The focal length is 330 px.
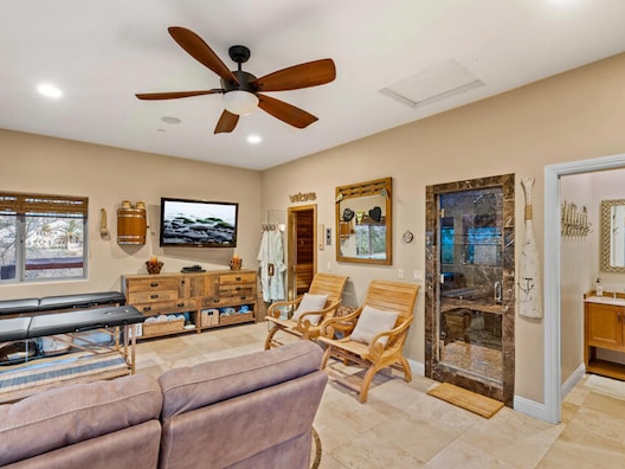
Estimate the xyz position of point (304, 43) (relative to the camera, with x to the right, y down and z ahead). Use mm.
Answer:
(-65, -1384, 2380)

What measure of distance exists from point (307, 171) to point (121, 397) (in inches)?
179

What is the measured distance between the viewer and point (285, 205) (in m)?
5.83

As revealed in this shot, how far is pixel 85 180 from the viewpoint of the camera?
4.51m

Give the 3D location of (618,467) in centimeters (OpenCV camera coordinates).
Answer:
(206, 158, 235)

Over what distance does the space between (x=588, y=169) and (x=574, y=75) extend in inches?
31.1

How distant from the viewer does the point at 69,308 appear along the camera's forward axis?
3.82 meters

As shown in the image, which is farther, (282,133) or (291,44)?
(282,133)

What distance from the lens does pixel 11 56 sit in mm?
2371

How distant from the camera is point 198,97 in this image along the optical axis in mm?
3171

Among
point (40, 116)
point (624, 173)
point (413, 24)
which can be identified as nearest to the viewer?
point (413, 24)

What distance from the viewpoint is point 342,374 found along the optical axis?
370 cm

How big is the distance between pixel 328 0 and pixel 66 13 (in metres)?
1.65

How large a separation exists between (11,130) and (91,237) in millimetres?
1647

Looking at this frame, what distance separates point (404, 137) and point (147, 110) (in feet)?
9.72

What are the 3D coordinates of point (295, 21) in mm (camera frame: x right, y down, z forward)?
(-120, -1387, 2142)

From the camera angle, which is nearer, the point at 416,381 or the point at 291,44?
the point at 291,44

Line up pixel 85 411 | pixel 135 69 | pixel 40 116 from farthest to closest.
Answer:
pixel 40 116, pixel 135 69, pixel 85 411

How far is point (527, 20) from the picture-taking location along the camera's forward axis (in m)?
2.20

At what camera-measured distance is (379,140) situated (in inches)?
169

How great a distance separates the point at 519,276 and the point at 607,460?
138 centimetres

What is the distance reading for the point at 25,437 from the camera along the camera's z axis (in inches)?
38.6

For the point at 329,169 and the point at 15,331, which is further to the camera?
the point at 329,169
